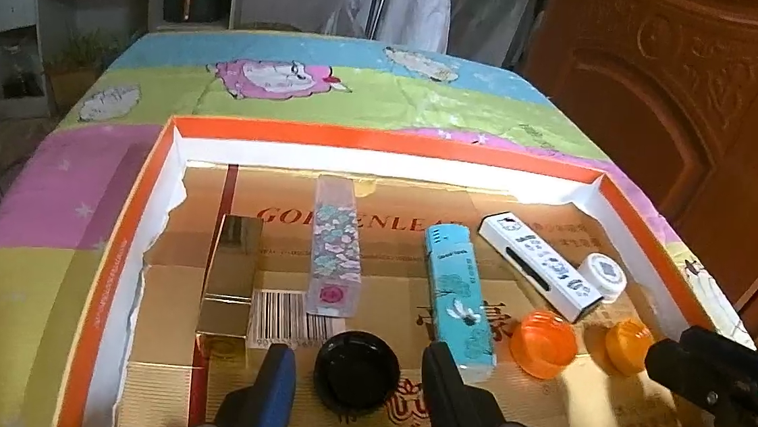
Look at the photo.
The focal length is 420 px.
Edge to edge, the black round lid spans 3.1 cm.
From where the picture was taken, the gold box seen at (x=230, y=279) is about 14.7 cm away.
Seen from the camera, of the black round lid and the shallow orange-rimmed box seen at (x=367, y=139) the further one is the shallow orange-rimmed box.
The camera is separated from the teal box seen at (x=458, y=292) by 17.4 cm.
